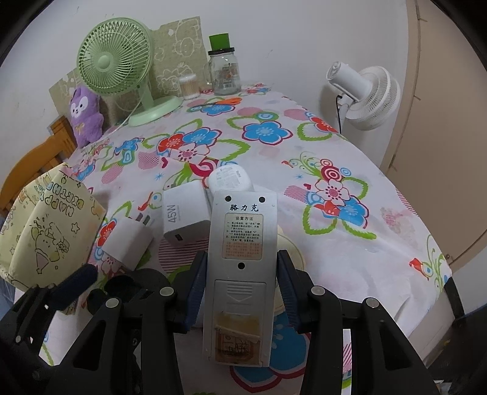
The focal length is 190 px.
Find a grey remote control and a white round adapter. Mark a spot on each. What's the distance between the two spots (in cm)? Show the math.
Grey remote control: pixel (242, 243), depth ≈ 11.4 cm
White round adapter: pixel (229, 179), depth ≈ 19.2 cm
Gap in the image plane ≈ 5.3 cm
Depth gap = 19.2 - 11.4 = 7.8 cm
Total distance = √(gap in the image plane² + depth gap²) = √(5.3² + 7.8²) = 9.4 cm
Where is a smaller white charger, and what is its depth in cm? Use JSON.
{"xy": [127, 240], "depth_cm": 15.2}
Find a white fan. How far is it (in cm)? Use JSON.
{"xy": [368, 94], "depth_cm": 45.2}
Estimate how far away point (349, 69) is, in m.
0.419
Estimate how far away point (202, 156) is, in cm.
25.9
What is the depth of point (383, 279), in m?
0.121
